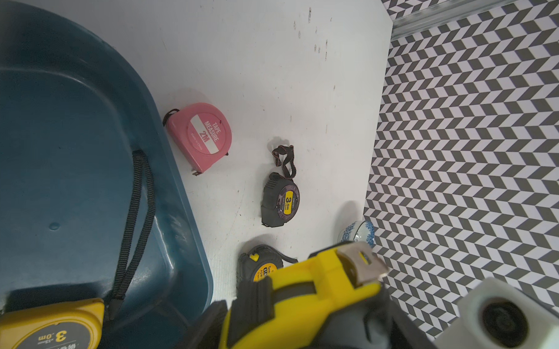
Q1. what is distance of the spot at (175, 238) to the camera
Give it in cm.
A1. 22 centimetres.

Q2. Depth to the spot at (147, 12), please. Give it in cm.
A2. 22 centimetres.

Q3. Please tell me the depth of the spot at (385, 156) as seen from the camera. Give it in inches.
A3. 25 inches.

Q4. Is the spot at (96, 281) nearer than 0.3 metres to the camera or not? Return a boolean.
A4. True

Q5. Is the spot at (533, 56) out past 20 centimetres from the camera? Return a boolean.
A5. True

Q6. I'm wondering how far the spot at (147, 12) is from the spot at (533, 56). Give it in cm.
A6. 72 centimetres.

